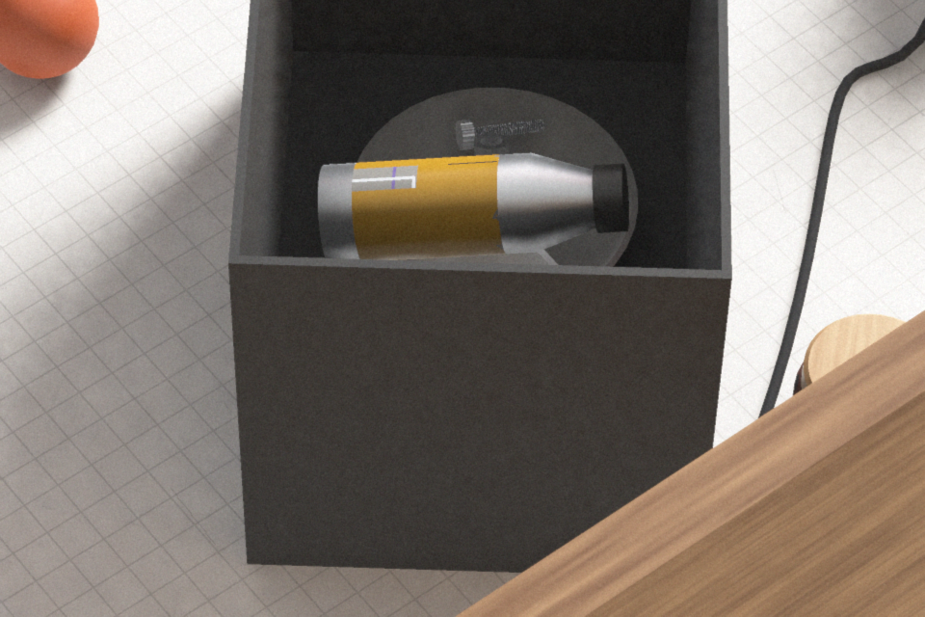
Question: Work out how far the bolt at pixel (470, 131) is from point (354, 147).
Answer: Approx. 0.07m.

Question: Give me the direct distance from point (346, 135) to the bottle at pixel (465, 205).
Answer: Approx. 0.19m.

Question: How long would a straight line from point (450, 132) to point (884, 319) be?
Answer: Approx. 0.27m.

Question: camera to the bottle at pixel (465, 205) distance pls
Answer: Approx. 1.66m.

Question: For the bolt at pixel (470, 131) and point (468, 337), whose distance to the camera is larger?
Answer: The bolt at pixel (470, 131).

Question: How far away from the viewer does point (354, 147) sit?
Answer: Approx. 1.83m.

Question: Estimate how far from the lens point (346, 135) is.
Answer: Approx. 1.83m.

